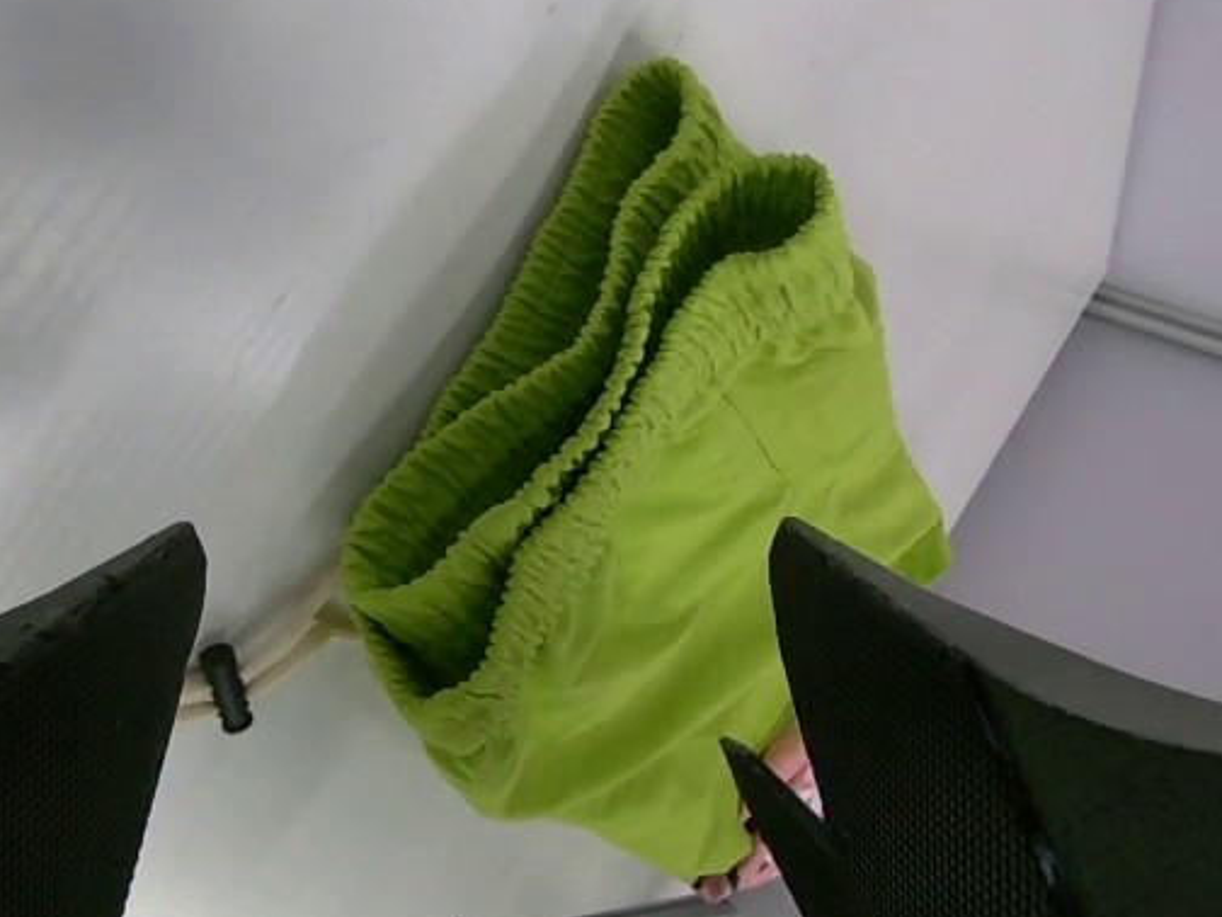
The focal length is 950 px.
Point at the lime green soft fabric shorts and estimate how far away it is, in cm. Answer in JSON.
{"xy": [670, 391], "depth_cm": 23.7}
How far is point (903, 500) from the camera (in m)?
0.575
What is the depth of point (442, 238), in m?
0.228
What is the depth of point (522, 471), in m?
0.237
